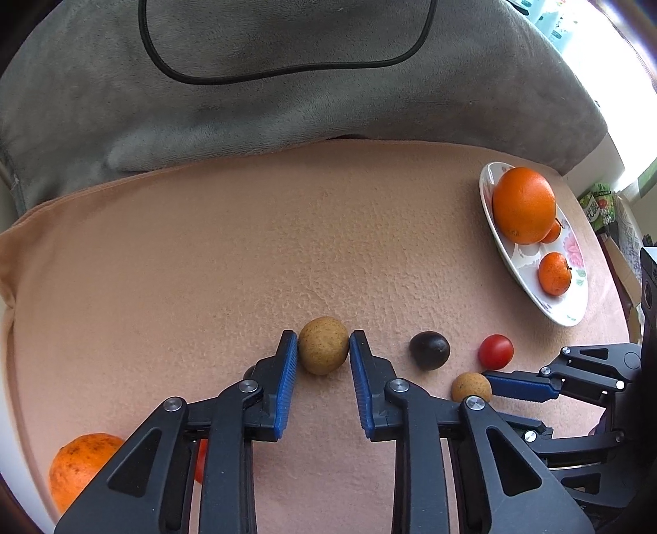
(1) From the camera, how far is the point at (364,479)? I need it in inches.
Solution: 4.1 in
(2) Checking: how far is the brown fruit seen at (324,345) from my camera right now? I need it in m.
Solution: 0.116 m
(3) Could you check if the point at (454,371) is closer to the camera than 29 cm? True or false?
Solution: True
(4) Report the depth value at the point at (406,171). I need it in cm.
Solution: 19.9 cm
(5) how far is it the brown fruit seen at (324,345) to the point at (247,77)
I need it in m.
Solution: 0.128 m
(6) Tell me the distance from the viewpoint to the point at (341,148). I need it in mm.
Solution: 192 mm
